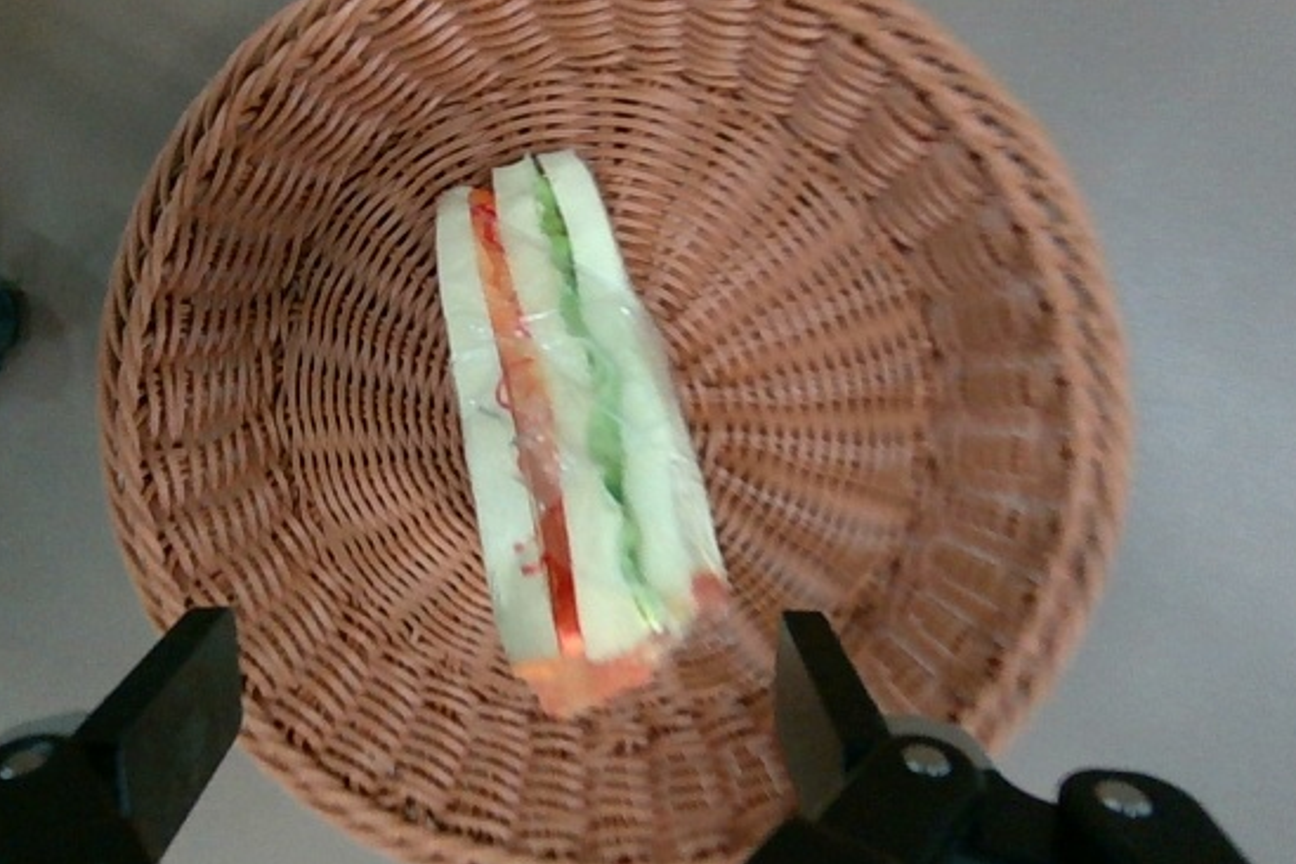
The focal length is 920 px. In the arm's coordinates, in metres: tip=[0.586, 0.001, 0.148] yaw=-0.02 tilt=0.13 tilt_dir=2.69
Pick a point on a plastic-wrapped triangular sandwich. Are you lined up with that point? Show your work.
Plastic-wrapped triangular sandwich: at (572, 437)
Spot straight below the gripper: (559, 522)
Error right in the image ~ 0.003 m
Error up in the image ~ 0.019 m
Image right, in the arm's axes = (cos(yaw), sin(yaw)) = (cos(-0.02), sin(-0.02)) = (1.000, -0.020)
Image up, in the arm's axes = (-sin(yaw), cos(yaw)) = (0.020, 1.000)
Move = error right * image right + error up * image up = 0.003 * (1.000, -0.020) + 0.019 * (0.020, 1.000) = (0.003, 0.019) m
Goal = tip + move = (0.586, 0.001) + (0.003, 0.019) = (0.589, 0.020) m
Length of the move = sqrt(0.003**2 + 0.019**2) = 0.019 m
Lined up (within 0.02 m)? 0.019 < 0.02, so yes
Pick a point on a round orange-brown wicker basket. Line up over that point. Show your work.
Round orange-brown wicker basket: at (293, 204)
Spot straight below the gripper: (559, 522)
Error right in the image ~ -0.095 m
Error up in the image ~ 0.079 m
Image right, in the arm's axes = (cos(yaw), sin(yaw)) = (cos(-0.02), sin(-0.02)) = (1.000, -0.020)
Image up, in the arm's axes = (-sin(yaw), cos(yaw)) = (0.020, 1.000)
Move = error right * image right + error up * image up = -0.095 * (1.000, -0.020) + 0.079 * (0.020, 1.000) = (-0.093, 0.081) m
Goal = tip + move = (0.586, 0.001) + (-0.093, 0.081) = (0.493, 0.082) m
Length of the move = sqrt((-0.093)**2 + 0.081**2) = 0.123 m
Lined up before the move (within 0.02 m)? 0.123 >= 0.02, so no
